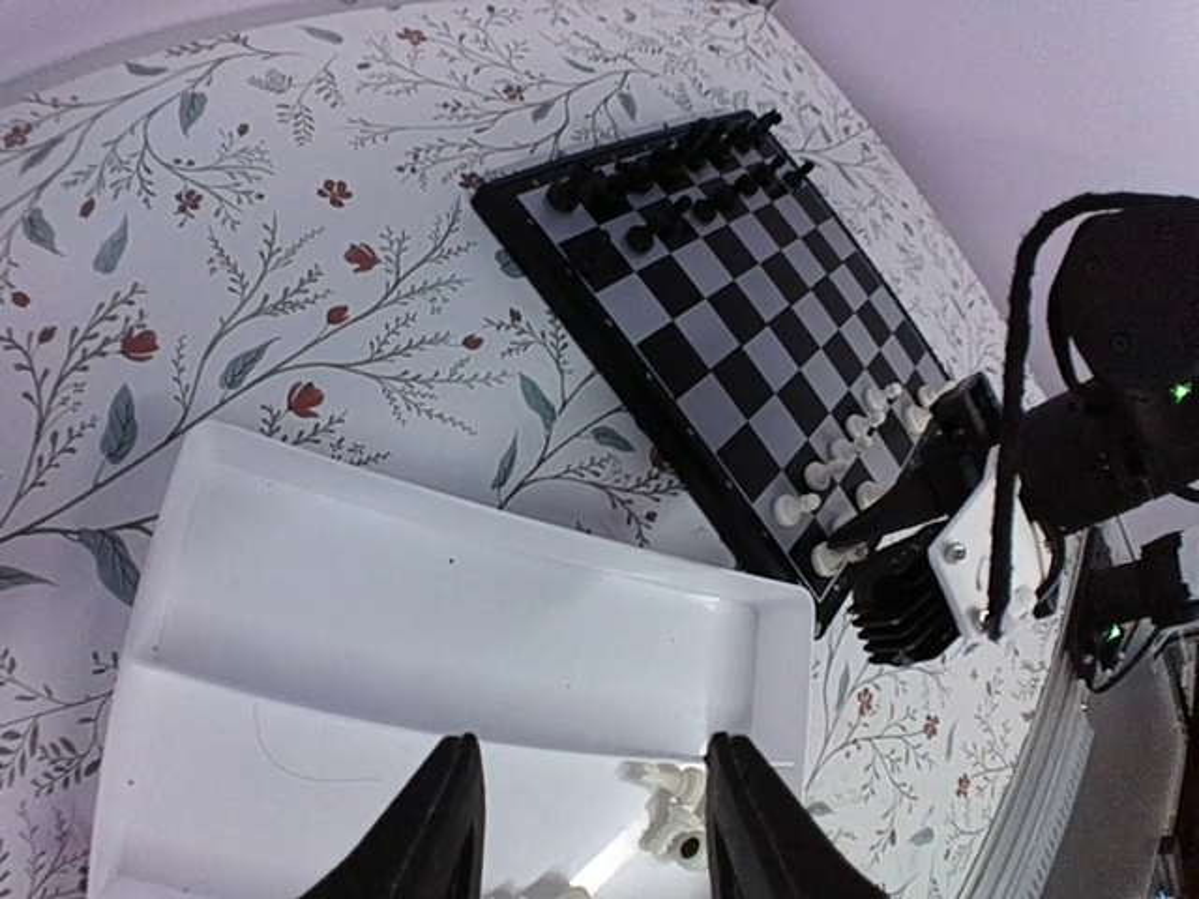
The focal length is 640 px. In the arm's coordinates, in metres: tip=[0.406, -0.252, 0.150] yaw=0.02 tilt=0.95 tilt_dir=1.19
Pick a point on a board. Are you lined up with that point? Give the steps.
Board: at (742, 336)
Spot straight below the gripper: (409, 719)
Offset right in the image: about 0.160 m
Offset up in the image: about 0.198 m
Image right, in the arm's axes = (cos(yaw), sin(yaw)) = (cos(0.02), sin(0.02)) = (1.000, 0.020)
Image up, in the arm's axes = (-sin(yaw), cos(yaw)) = (-0.020, 1.000)
Move = offset right * image right + offset up * image up = 0.160 * (1.000, 0.020) + 0.198 * (-0.020, 1.000) = (0.156, 0.201) m
New position = tip + move = (0.406, -0.252) + (0.156, 0.201) = (0.562, -0.051) m
Distance to move = sqrt(0.156^2 + 0.201^2) = 0.254 m
Lined up (within 0.02 m)? 0.254 >= 0.02, so no
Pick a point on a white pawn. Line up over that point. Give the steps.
White pawn: at (789, 506)
Spot straight below the gripper: (409, 719)
Offset right in the image: about 0.175 m
Offset up in the image: about 0.102 m
Image right, in the arm's axes = (cos(yaw), sin(yaw)) = (cos(0.02), sin(0.02)) = (1.000, 0.020)
Image up, in the arm's axes = (-sin(yaw), cos(yaw)) = (-0.020, 1.000)
Move = offset right * image right + offset up * image up = 0.175 * (1.000, 0.020) + 0.102 * (-0.020, 1.000) = (0.173, 0.105) m
New position = tip + move = (0.406, -0.252) + (0.173, 0.105) = (0.579, -0.147) m
Distance to move = sqrt(0.173^2 + 0.105^2) = 0.202 m
Lined up to begin with (within 0.02 m)? 0.202 >= 0.02, so no
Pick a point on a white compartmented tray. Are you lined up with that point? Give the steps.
White compartmented tray: at (334, 617)
Spot straight below the gripper: (409, 719)
Offset right in the image: about -0.030 m
Offset up in the image: about 0.036 m
Image right, in the arm's axes = (cos(yaw), sin(yaw)) = (cos(0.02), sin(0.02)) = (1.000, 0.020)
Image up, in the arm's axes = (-sin(yaw), cos(yaw)) = (-0.020, 1.000)
Move = offset right * image right + offset up * image up = -0.030 * (1.000, 0.020) + 0.036 * (-0.020, 1.000) = (-0.031, 0.035) m
New position = tip + move = (0.406, -0.252) + (-0.031, 0.035) = (0.375, -0.217) m
Distance to move = sqrt((-0.031)^2 + 0.035^2) = 0.047 m
Lined up (within 0.02 m)? 0.047 >= 0.02, so no
